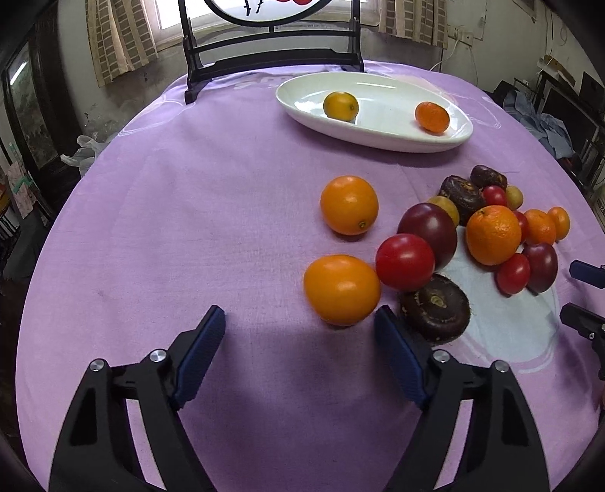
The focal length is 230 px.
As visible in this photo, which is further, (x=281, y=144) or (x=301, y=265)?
(x=281, y=144)

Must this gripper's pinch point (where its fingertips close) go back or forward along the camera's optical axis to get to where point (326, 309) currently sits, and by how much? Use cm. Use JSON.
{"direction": "back", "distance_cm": 2.8}

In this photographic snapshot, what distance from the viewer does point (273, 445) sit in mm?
83

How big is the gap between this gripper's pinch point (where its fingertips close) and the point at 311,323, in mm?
13

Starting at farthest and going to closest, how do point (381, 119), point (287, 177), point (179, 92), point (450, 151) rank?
1. point (179, 92)
2. point (381, 119)
3. point (450, 151)
4. point (287, 177)

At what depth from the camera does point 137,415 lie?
85 mm

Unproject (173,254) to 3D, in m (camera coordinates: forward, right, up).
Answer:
(0.147, -0.088, -0.003)

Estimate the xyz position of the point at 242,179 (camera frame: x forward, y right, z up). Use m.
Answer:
(0.186, -0.048, 0.059)

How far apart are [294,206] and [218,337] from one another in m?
0.103

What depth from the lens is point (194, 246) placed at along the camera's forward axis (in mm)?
150

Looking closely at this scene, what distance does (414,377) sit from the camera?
2.57 inches

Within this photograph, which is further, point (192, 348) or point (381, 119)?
point (381, 119)

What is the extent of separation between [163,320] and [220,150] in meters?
0.172

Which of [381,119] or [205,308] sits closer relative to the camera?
[205,308]

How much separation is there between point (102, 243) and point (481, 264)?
31.2cm

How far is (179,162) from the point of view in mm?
208

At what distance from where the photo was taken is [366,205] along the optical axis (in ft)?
0.430

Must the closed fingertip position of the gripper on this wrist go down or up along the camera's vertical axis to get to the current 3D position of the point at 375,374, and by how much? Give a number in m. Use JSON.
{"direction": "down", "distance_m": 0.029}

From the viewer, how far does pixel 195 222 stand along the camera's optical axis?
161 millimetres

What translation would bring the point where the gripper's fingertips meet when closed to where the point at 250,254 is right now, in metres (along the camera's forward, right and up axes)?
(0.014, -0.030, 0.032)

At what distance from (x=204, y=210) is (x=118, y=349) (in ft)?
0.398

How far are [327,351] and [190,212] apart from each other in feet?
0.462

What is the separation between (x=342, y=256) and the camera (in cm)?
11.1

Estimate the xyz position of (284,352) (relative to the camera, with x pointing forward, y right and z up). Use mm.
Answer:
(111, -8, -53)

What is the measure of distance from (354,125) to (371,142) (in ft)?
0.075

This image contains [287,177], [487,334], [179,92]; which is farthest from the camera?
[179,92]

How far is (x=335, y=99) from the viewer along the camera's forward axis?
8.01 inches
